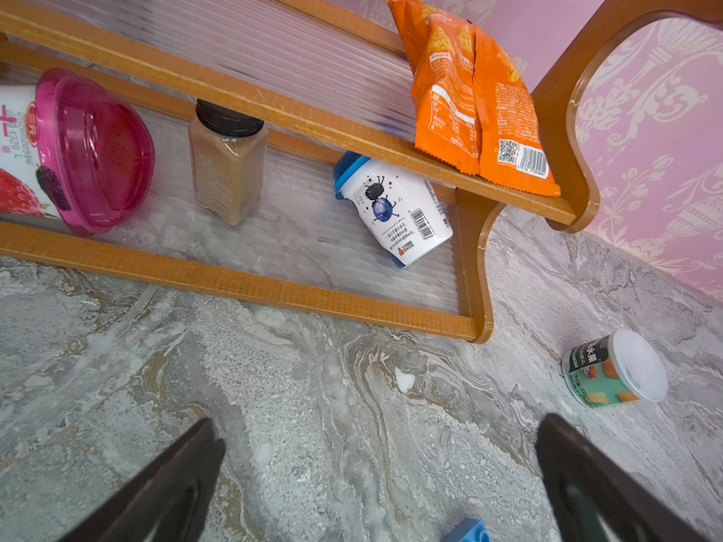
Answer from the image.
### With the orange snack packet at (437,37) as the fixed target, is the pink-lidded cup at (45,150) moved down or up in the image?
Up.

### Which way across the photo must the pink-lidded cup be dragged so that it reaches the orange snack packet? Answer right or left.
Right.

